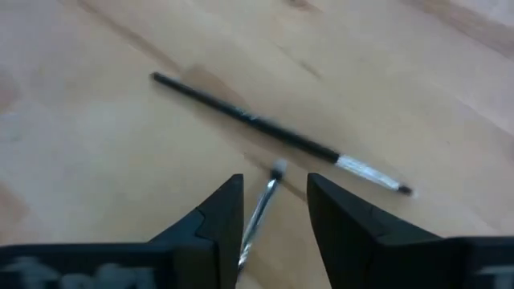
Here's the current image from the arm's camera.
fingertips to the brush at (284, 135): Right by 4 mm; up by 11 mm; forward by 32 mm
